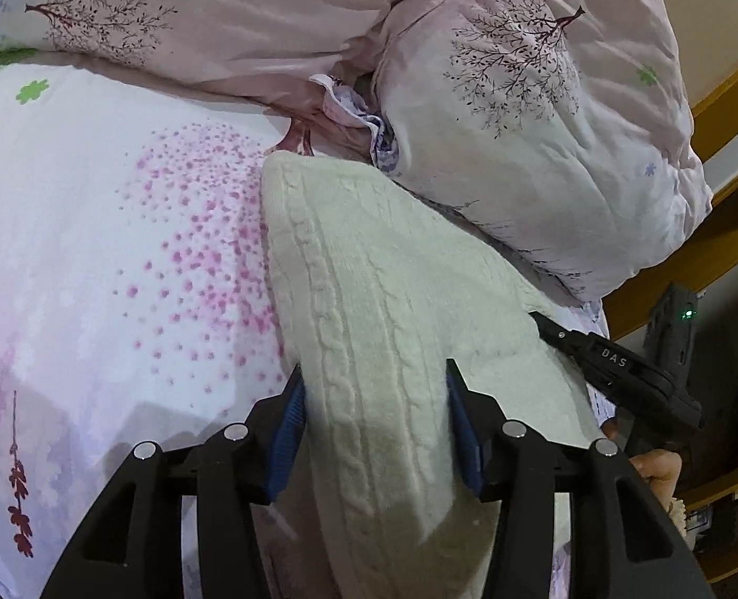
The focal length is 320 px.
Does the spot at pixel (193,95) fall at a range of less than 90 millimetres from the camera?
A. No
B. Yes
A
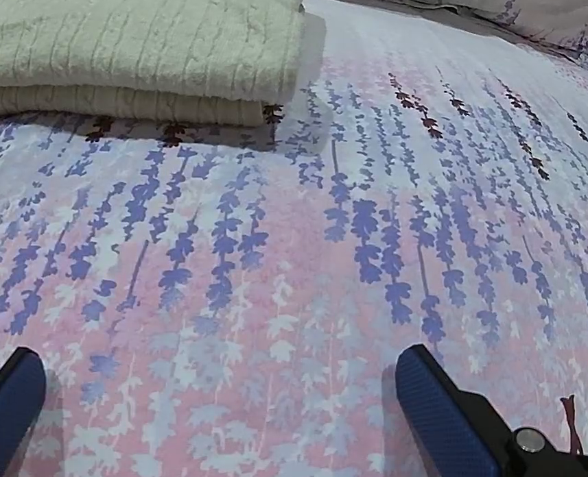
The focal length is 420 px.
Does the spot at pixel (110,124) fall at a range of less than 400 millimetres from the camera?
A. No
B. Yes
B
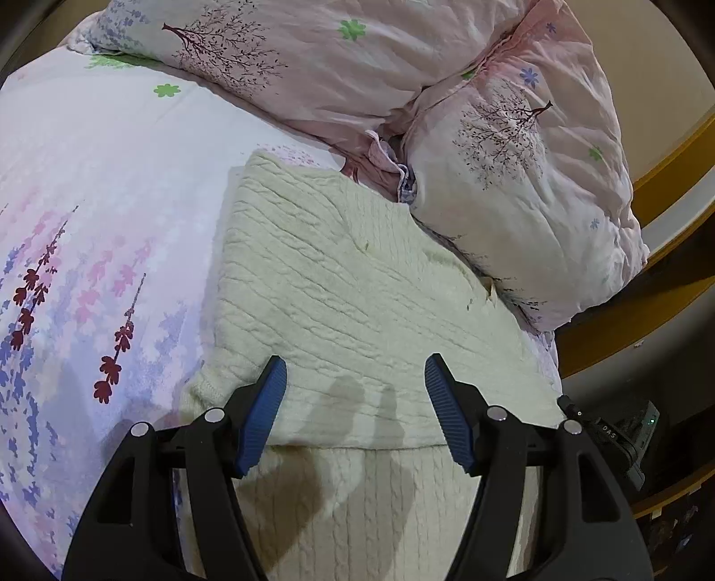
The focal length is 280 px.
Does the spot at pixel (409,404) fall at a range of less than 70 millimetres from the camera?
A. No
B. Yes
A
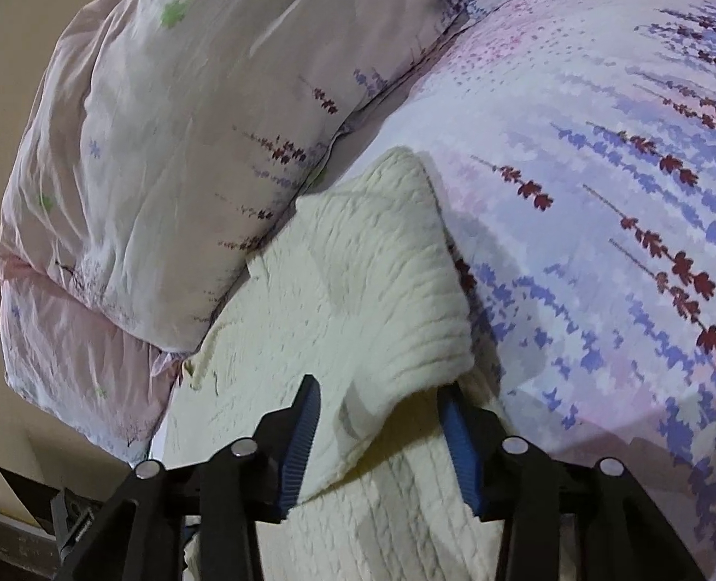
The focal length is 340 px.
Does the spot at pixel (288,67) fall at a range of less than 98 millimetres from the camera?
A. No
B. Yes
A
